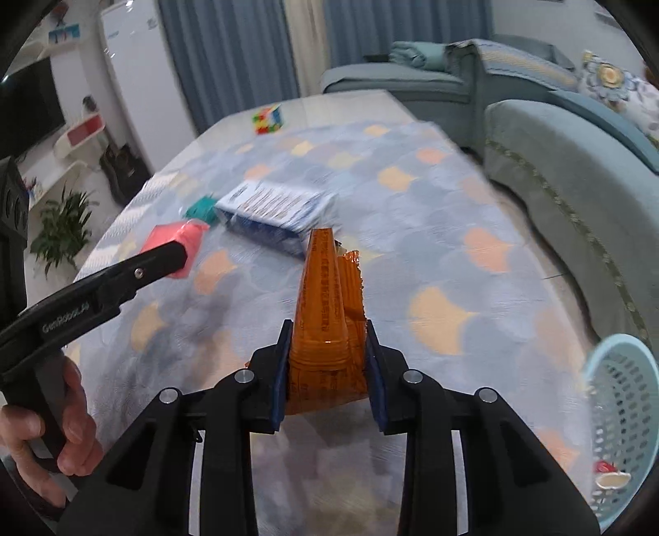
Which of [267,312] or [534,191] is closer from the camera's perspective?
[267,312]

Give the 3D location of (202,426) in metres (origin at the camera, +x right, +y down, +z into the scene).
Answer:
(-0.041, 0.051, 0.062)

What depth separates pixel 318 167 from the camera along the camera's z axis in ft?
1.14

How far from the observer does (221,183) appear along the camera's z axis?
0.37 m

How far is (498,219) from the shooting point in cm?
22.4

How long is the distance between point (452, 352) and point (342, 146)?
0.36 m

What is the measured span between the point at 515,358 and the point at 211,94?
7.963ft

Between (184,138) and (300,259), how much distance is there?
2044 mm

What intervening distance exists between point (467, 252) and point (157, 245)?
0.800 ft

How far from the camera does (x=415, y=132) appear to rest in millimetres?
402

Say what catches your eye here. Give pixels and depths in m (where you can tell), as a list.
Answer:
- light blue mesh basket (622, 425)
- small teal packet (202, 208): 0.282 m
- orange crinkled wrapper (328, 313): 0.093 m
- blue-green sofa (577, 165)
- colourful cube (270, 118): 0.528 m

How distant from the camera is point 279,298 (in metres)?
0.20

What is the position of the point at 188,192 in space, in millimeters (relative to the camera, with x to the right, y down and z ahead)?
(-241, -128, 373)

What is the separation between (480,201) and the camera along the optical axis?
24.9 centimetres

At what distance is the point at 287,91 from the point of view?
5.559ft

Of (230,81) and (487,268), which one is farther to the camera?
(230,81)

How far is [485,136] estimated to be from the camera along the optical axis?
88.3cm

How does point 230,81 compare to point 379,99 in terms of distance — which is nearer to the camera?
point 379,99
